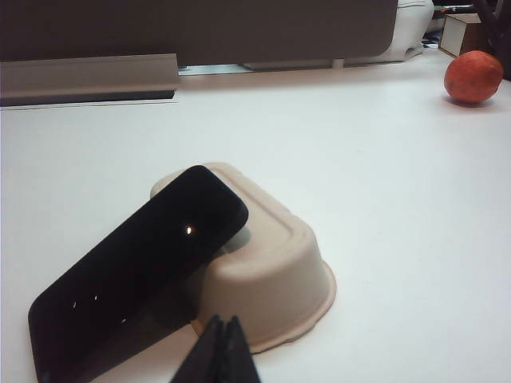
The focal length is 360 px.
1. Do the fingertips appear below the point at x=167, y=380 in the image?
No.
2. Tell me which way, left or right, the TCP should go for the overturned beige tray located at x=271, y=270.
Right.
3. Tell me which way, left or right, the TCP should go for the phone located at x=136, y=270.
Left.
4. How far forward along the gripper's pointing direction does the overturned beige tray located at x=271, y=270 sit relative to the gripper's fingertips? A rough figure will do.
11 cm.
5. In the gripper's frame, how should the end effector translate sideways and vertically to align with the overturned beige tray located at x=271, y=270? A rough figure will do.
Right by 1 cm; down by 8 cm.
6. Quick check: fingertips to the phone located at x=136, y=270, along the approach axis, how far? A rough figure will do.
11 cm.
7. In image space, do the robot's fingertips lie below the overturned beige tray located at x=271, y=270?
Yes.
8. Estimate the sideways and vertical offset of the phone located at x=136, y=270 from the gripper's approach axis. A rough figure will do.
Left by 7 cm; down by 8 cm.
